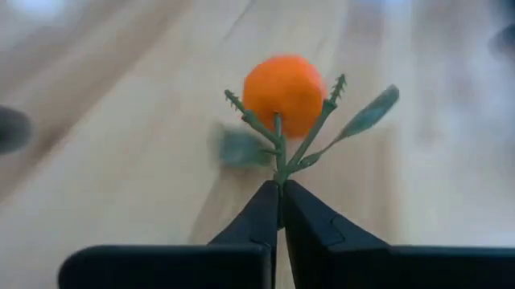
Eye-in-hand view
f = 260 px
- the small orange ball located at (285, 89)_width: 4.0 centimetres
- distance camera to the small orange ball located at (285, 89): 12.4 centimetres
